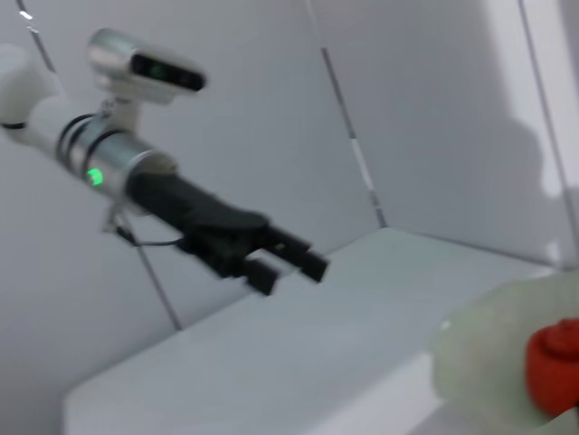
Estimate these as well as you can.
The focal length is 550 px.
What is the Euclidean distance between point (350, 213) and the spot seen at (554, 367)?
The spot seen at (554, 367) lies at a distance from point (350, 213) of about 589mm.

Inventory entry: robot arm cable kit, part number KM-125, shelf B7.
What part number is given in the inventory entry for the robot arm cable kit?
The part number is KM-125.

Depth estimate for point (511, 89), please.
Along the camera's viewing axis, point (511, 89) is 582mm out.

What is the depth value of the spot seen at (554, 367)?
The camera is separated from the spot seen at (554, 367) by 421mm.

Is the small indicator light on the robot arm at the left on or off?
On, glowing green

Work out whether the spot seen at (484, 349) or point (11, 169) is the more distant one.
Given the spot seen at (484, 349) and point (11, 169), the farther one from the lens is point (11, 169).

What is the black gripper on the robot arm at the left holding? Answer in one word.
Nothing

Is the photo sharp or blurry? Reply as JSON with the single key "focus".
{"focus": "blurry"}

